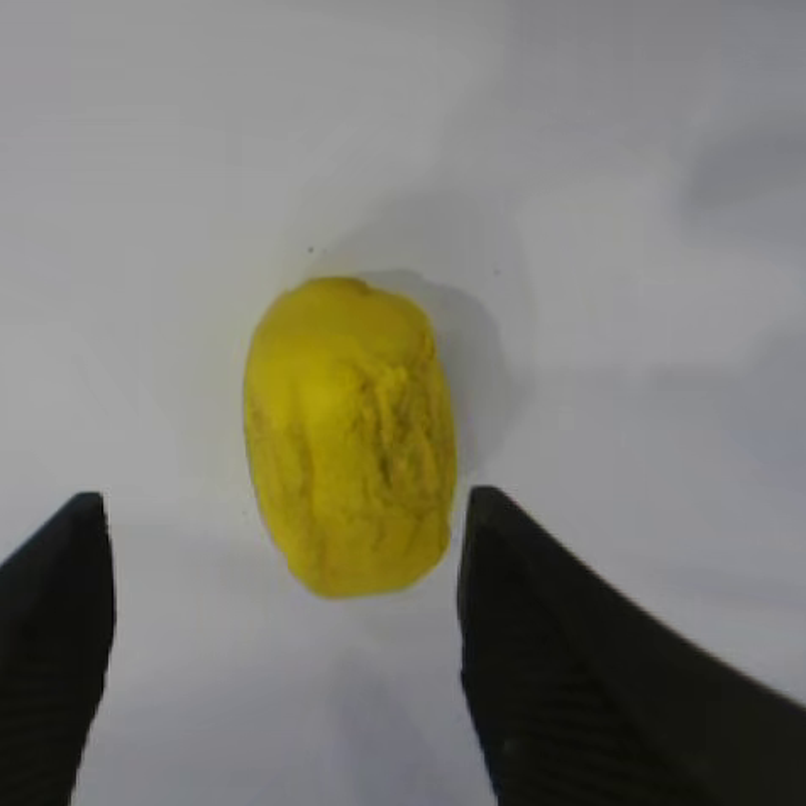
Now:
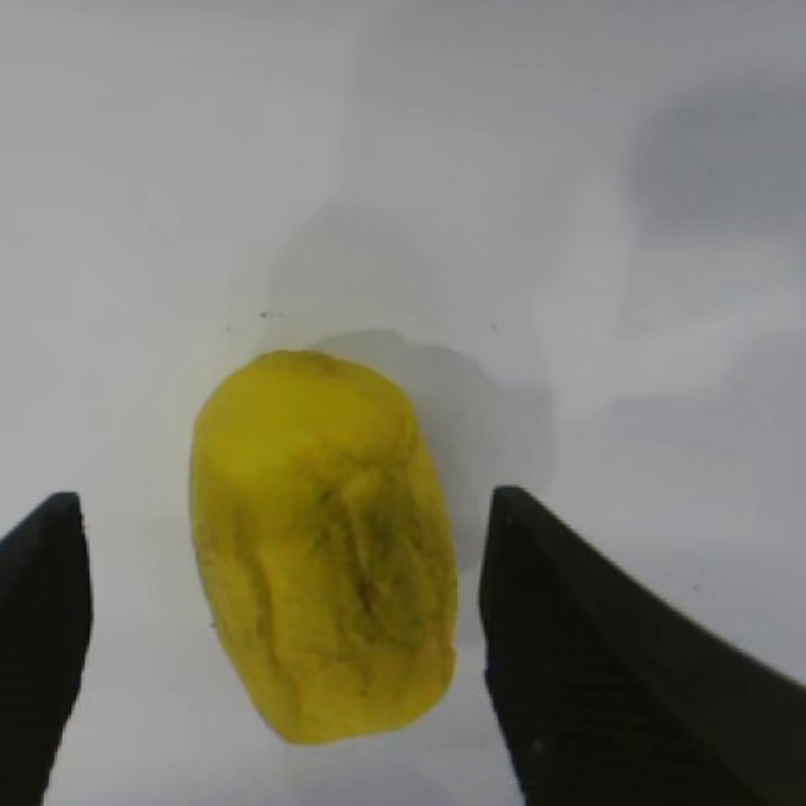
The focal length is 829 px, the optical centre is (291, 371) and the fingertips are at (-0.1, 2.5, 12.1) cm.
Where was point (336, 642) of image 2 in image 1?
[360, 504]
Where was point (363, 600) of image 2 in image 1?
[383, 472]
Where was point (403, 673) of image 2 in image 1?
[411, 534]
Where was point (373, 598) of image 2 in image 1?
[391, 471]
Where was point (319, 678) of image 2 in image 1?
[345, 532]
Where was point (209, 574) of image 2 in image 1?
[259, 450]
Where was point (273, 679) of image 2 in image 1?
[308, 533]
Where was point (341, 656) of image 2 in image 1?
[363, 515]
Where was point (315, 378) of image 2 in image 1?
[355, 298]
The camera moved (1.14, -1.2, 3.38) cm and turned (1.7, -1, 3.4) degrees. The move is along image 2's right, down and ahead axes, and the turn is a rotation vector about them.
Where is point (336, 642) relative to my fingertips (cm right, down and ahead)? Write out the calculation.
Same point in image 1: (360, 504)
Lens distortion: small
Corrected for the turn = (360, 504) rotated by (-1.7, 1, -3.4) degrees = (384, 525)
Shift in y = 525 − 642 = -117 px
Pixels from centre = 525 − 371 = 154 px
Depth = (focal length × move down − pixels from centre × move ahead) / shift = (829 × (-1.2) − 154 × 3.38) / (-117) = (-994.8 − 520.52) / (-117) = -1515.32 / (-117) = 13.0 cm
Right of the camera = (x − centre x) × depth / focal length = (336 − 291) × 13.0 / 829 = 0.7 cm
Down from the camera = (y − centre y) × depth / focal length = (642 − 371) × 13.0 / 829 = 4.2 cm
From the fingertips = (right, down, depth) − fingertips = (0.7, 4.2, 13.0) − (-0.1, 2.5, 12.1) = (0.8, 1.7, 0.9) cm
Would the fingertips close on that exact spot? no
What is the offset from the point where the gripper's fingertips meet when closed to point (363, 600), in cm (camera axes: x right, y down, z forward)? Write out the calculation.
Same point in image 1: (383, 472)
Lens distortion: small
Corrected for the turn = (383, 472) rotated by (-1.7, 1, -3.4) degrees = (405, 491)
Shift in y = 491 − 600 = -109 px
Pixels from centre = 491 − 371 = 120 px
Depth = (focal length × move down − pixels from centre × move ahead) / shift = (829 × (-1.2) − 120 × 3.38) / (-109) = (-994.8 − 405.6) / (-109) = -1400.4 / (-109) = 12.8 cm
Right of the camera = (x − centre x) × depth / focal length = (363 − 291) × 12.8 / 829 = 1.1 cm
Down from the camera = (y − centre y) × depth / focal length = (600 − 371) × 12.8 / 829 = 3.5 cm
From the fingertips = (right, down, depth) − fingertips = (1.1, 3.5, 12.8) − (-0.1, 2.5, 12.1) = (1.2, 1.0, 0.7) cm
Would the fingertips close on that exact spot? maybe
